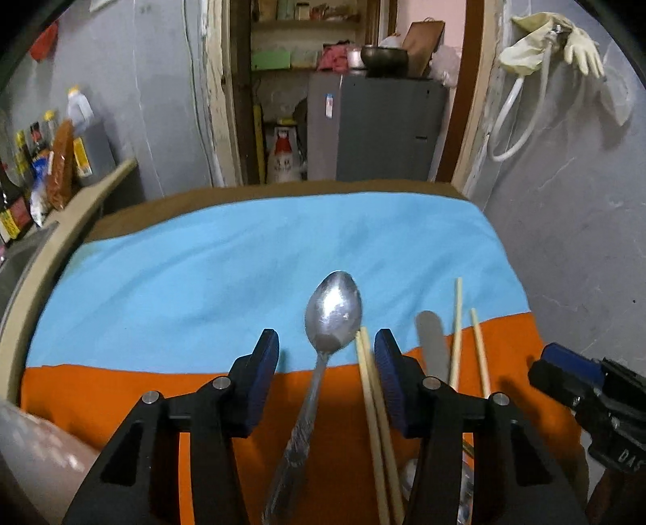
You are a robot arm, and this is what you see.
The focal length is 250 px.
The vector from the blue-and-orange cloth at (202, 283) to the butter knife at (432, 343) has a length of 17 centimetres.
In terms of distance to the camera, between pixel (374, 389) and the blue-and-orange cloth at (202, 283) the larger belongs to the blue-and-orange cloth at (202, 283).
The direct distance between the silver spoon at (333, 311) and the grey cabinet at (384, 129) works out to 96 centimetres.
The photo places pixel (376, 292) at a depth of 18 centimetres.
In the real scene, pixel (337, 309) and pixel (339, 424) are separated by 7 centimetres, point to point.
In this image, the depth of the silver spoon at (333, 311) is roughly 15 centimetres.
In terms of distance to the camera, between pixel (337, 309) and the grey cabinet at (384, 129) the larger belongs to the grey cabinet at (384, 129).
